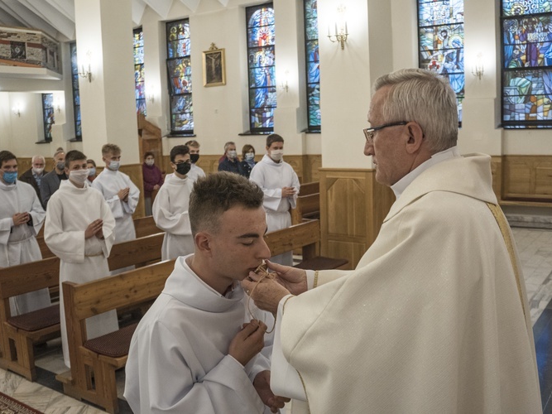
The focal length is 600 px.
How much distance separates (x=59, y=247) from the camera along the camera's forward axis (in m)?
5.07

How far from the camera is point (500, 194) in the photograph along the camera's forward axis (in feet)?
40.4

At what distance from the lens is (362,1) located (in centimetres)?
746

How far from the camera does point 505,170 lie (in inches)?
483

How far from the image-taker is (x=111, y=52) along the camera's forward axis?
34.2ft

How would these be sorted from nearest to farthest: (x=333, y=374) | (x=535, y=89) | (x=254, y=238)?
(x=333, y=374), (x=254, y=238), (x=535, y=89)

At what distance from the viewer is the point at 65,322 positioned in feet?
15.6

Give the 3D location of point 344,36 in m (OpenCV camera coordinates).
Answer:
(0.87, -2.14, 7.54)

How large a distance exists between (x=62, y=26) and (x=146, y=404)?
19.3 meters

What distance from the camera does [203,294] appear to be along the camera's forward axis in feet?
6.36

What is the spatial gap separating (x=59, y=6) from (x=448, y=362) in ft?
61.1

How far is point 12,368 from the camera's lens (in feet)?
17.3

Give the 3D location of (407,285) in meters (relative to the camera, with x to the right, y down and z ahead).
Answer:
(0.35, 0.21, 1.59)

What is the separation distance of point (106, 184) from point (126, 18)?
4.08m

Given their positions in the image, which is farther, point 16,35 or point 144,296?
point 16,35

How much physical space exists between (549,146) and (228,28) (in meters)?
8.45

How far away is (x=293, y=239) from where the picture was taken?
22.7 ft

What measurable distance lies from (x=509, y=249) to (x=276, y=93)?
13.5 meters

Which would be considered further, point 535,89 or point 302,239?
point 535,89

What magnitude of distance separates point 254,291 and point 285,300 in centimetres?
13

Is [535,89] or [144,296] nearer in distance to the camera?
[144,296]

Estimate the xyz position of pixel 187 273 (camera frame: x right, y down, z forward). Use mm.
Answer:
(-290, 219, 1975)

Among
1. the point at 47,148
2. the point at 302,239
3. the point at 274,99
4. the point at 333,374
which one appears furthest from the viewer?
the point at 47,148
